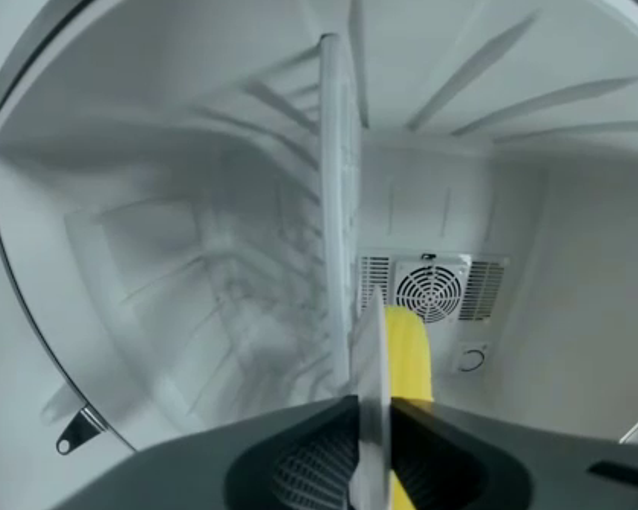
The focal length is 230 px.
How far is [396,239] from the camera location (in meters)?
0.244

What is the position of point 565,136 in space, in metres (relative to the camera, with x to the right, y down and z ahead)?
(0.141, -0.082, 0.083)

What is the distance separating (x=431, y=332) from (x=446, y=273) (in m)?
0.095

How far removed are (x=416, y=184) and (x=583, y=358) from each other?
247 millimetres

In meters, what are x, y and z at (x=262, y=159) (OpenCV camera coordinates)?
(-0.061, -0.100, 0.244)

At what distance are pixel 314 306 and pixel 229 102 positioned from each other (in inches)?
9.27

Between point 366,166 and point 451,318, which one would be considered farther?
point 451,318

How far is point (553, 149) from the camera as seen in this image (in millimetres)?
118

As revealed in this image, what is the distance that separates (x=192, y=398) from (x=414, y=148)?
0.341 m

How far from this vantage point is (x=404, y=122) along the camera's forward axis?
153mm

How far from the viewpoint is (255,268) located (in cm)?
29.1

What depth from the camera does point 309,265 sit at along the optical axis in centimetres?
27.6

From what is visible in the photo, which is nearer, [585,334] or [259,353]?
[585,334]

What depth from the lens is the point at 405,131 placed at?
0.599 feet

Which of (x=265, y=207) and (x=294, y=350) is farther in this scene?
(x=294, y=350)

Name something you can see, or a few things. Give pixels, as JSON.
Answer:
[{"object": "corn", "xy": [410, 352]}, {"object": "plate", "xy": [370, 443]}]

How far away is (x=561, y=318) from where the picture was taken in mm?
147

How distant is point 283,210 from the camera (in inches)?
10.18
